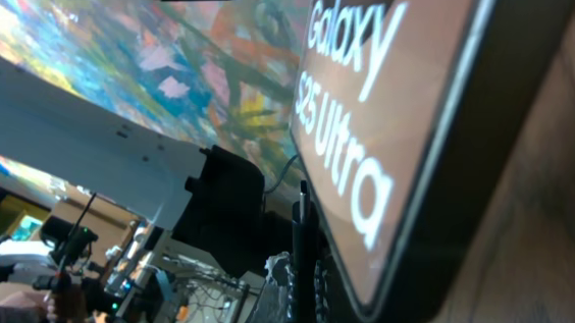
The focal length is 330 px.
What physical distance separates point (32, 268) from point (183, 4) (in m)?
0.952

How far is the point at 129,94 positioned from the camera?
4.518 feet

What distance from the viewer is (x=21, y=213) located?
14.215ft

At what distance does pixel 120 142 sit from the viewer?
0.830 ft

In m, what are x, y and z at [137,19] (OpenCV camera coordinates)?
(-0.451, -0.426, 0.994)

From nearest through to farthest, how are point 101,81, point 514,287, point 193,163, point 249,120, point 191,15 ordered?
point 514,287
point 193,163
point 191,15
point 249,120
point 101,81

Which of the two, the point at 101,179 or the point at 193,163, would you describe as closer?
the point at 101,179

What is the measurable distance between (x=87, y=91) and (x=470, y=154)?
68.53 inches

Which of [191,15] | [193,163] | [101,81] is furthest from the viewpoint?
[101,81]

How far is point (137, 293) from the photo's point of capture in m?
1.246

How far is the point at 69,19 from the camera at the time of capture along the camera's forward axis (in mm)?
1112

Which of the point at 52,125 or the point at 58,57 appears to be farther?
the point at 58,57

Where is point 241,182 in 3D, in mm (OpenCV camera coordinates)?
(-41, 19, 298)

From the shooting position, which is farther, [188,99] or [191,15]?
[188,99]

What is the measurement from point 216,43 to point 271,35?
19.0cm

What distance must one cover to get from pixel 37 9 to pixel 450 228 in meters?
1.497

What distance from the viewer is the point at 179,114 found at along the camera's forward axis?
4.501ft

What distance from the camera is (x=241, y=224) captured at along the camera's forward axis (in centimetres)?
28.9

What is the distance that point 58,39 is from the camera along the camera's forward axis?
4.050 feet

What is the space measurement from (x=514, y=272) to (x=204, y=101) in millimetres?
1166

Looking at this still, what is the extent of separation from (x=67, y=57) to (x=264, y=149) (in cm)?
85.3

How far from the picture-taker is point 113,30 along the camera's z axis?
1073mm

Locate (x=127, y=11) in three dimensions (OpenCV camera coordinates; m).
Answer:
(-0.472, -0.444, 0.979)
